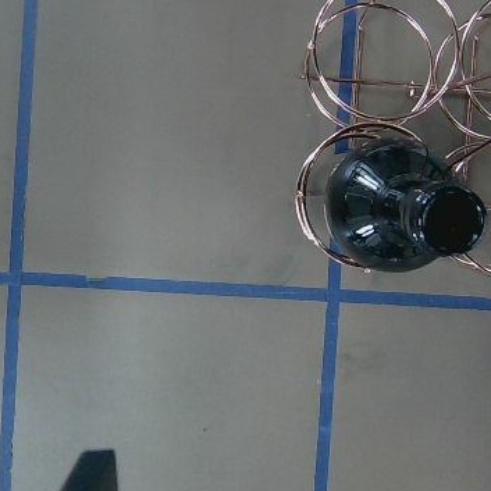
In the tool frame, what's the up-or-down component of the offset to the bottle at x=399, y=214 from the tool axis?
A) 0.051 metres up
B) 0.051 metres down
A) 0.051 metres up

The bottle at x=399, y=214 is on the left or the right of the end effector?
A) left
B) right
B) right

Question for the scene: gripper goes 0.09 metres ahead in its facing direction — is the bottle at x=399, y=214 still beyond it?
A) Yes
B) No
A) Yes

